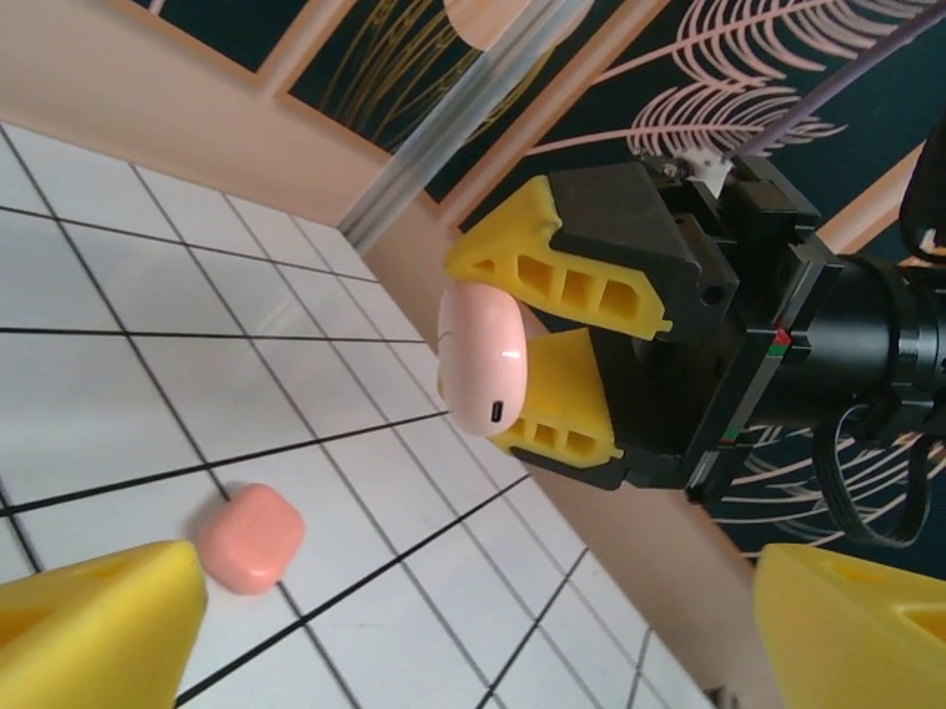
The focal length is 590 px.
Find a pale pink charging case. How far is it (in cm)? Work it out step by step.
Pixel: (484, 368)
Edge pixels: (483, 284), (483, 435)
Apparent size = 435 − 284 = 151 px
Physical size ≈ 4.3 cm
Depth = focal length × physical size / apparent size = 590 × 4.3 / 151 = 16.8 cm
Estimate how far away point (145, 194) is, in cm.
47.8
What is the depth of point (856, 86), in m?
0.60
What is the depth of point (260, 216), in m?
0.61
